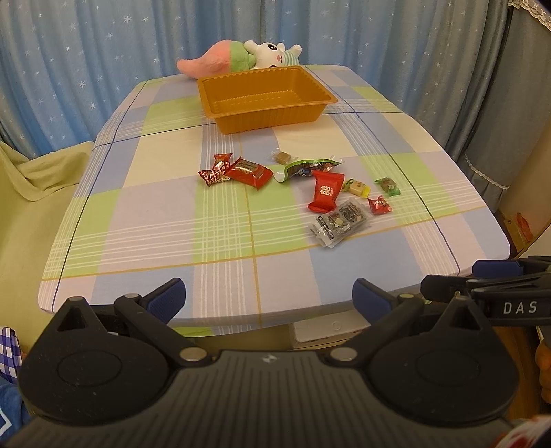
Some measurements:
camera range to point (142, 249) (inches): 13.0
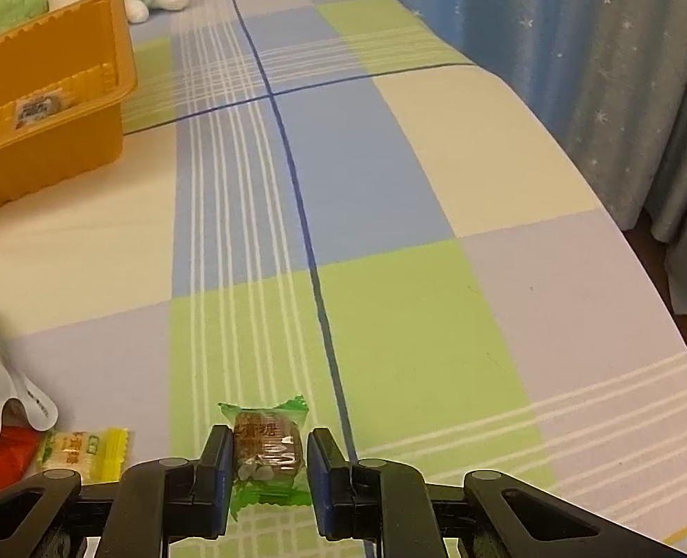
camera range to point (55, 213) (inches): 12.1
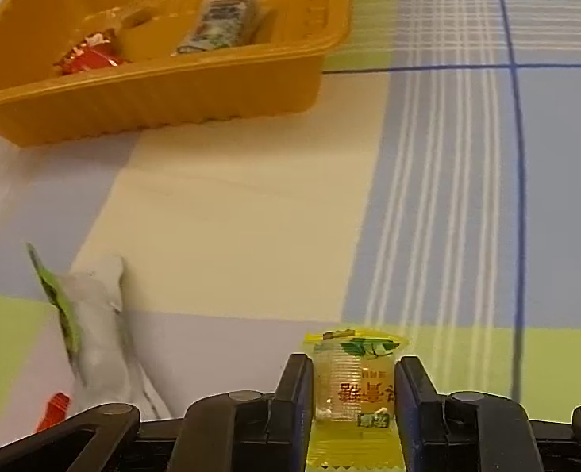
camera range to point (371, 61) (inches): 13.9
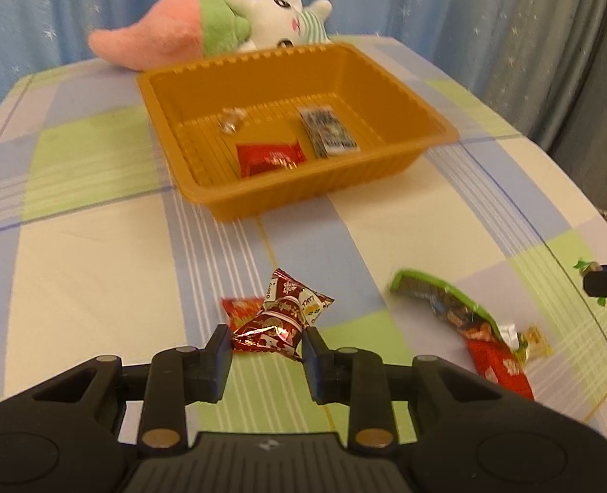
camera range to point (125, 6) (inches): 21.6
